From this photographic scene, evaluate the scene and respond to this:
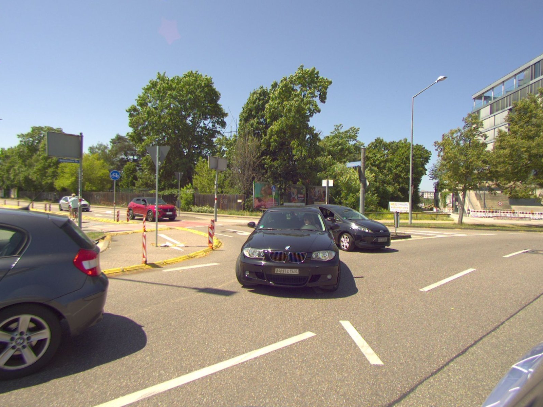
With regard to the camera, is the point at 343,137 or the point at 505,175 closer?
the point at 505,175

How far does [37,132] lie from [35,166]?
12935mm

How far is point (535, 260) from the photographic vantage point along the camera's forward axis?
9225mm

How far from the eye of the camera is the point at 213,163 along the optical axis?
21.8 meters

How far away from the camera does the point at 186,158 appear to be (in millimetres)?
50790

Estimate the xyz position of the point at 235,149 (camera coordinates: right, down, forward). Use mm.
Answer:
(-4142, -5900, 37623)

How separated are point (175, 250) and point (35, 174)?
202 ft

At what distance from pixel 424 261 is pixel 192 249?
6503 millimetres

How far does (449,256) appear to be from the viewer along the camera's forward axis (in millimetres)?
9793

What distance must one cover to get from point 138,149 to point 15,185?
51.3 meters

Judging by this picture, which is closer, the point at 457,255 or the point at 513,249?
the point at 457,255

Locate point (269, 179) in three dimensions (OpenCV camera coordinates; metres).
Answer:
(-0.20, -2.39, 35.62)

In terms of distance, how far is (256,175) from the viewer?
3457 centimetres

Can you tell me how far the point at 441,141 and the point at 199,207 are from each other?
2399 centimetres

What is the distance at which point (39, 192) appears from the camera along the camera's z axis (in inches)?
2620

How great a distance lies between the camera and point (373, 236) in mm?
10549

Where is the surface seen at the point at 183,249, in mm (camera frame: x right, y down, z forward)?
(-2738, 1358, 10304)

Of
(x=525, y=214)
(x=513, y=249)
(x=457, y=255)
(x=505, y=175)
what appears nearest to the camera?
(x=457, y=255)

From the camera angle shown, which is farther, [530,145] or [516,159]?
[516,159]

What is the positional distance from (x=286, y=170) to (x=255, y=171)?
3.91 m

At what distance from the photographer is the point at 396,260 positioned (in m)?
8.97

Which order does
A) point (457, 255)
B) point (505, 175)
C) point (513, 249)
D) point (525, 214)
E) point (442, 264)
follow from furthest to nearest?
point (525, 214), point (505, 175), point (513, 249), point (457, 255), point (442, 264)

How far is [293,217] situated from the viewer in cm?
856
